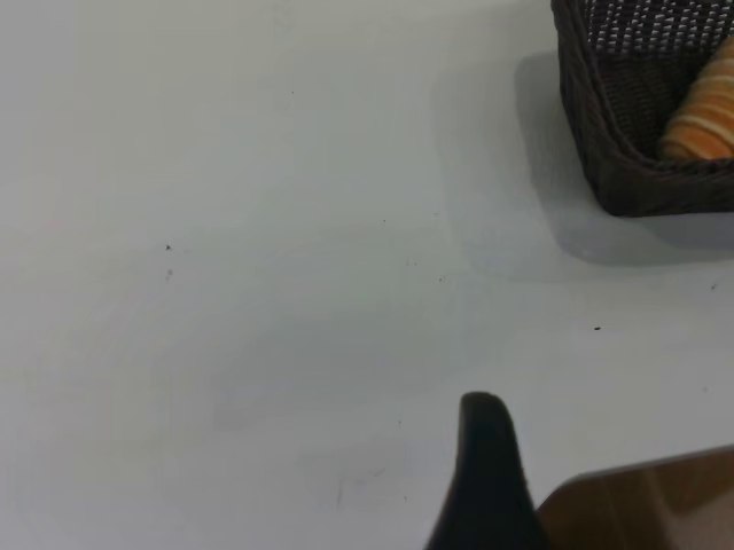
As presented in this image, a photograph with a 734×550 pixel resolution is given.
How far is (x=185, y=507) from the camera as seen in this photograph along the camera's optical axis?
1.357 ft

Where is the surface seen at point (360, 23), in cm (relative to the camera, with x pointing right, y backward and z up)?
(-1.2, -59.1, 21.8)

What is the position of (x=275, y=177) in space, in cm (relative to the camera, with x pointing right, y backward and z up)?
(-7.3, -52.1, 7.9)

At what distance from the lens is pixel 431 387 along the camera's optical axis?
0.444 m

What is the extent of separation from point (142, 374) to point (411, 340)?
0.173m

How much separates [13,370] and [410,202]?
0.940ft

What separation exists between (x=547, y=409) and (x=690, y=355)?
0.101 metres

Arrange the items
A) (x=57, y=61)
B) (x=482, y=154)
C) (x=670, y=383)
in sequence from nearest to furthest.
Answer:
(x=670, y=383) → (x=482, y=154) → (x=57, y=61)

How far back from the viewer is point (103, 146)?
0.535 meters

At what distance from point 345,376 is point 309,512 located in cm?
8.5

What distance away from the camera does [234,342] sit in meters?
0.461

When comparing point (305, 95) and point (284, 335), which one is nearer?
point (284, 335)

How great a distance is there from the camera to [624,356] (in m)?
0.453

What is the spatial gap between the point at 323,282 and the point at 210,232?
0.092 m

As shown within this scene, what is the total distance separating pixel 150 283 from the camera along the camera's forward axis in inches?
18.95

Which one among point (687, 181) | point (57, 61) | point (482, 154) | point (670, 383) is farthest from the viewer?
point (57, 61)

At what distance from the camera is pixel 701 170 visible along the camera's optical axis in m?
0.403

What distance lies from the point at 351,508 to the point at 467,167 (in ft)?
0.846

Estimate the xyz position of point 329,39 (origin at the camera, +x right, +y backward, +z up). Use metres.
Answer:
(-0.037, -0.583, 0.202)

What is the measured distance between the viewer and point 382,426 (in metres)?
0.433

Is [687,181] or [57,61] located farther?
[57,61]

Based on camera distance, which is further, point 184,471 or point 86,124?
point 86,124

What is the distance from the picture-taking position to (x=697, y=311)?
0.467 metres
